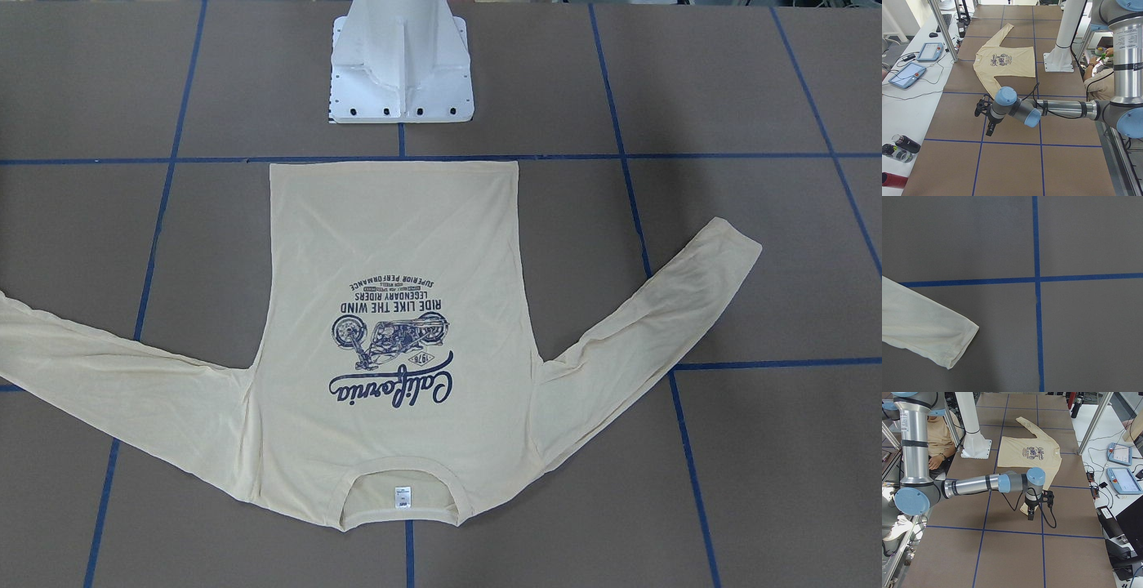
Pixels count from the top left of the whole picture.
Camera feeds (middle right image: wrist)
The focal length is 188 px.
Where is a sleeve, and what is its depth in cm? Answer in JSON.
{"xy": [918, 323], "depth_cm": 35.1}
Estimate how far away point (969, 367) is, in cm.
35.7
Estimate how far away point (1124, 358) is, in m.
0.366
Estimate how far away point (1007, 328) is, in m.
0.359
